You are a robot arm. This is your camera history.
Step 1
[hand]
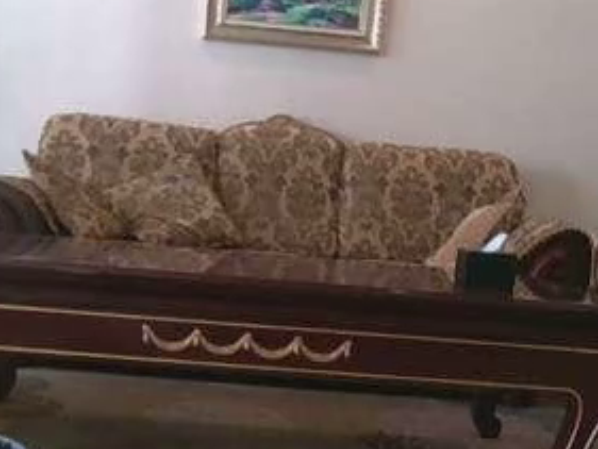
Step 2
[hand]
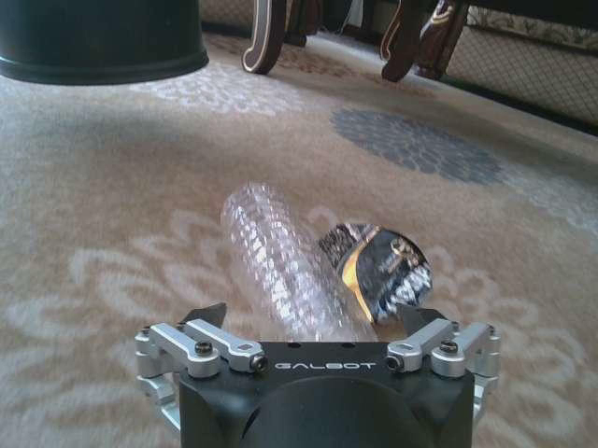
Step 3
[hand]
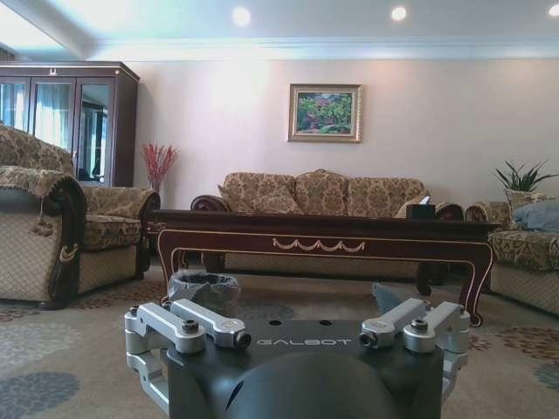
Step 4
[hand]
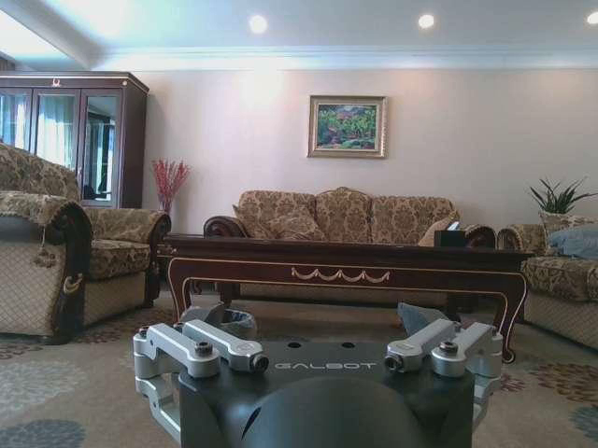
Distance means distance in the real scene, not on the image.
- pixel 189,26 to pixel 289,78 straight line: 1.10 metres
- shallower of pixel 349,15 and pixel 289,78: pixel 349,15
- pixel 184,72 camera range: 3.99 metres
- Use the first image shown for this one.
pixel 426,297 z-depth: 1.77 metres
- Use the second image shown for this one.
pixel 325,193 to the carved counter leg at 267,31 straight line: 0.64 metres
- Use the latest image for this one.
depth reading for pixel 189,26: 3.57 metres
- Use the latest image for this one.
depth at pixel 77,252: 1.71 metres
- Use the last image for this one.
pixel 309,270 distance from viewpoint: 1.72 metres
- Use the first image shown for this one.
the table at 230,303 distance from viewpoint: 1.79 metres
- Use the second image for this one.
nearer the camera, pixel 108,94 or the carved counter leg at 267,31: pixel 108,94
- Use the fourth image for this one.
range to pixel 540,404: 1.23 metres
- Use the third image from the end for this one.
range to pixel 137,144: 0.46 metres
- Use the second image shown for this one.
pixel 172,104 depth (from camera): 0.61 metres
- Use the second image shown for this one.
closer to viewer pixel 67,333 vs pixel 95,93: pixel 67,333
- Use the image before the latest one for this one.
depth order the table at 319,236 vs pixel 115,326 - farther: the table at 319,236
